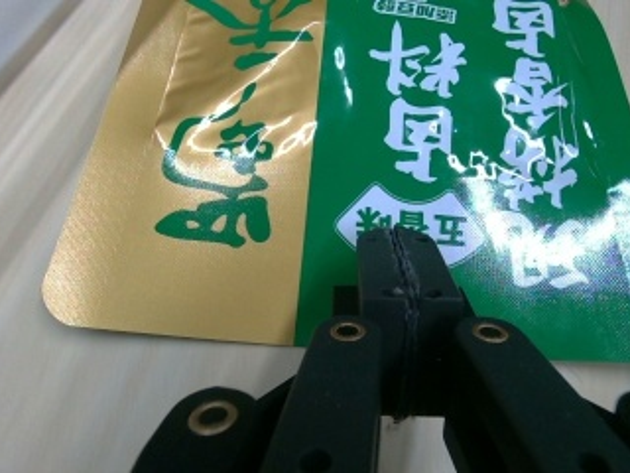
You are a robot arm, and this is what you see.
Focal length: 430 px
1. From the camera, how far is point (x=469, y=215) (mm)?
124 millimetres
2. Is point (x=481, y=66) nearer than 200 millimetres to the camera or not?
yes
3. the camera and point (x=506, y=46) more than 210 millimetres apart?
no
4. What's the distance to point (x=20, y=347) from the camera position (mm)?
106 millimetres
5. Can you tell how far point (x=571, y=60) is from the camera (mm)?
149 millimetres
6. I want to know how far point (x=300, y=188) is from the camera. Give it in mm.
126 millimetres
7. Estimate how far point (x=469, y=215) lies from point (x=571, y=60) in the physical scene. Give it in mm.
81 millimetres
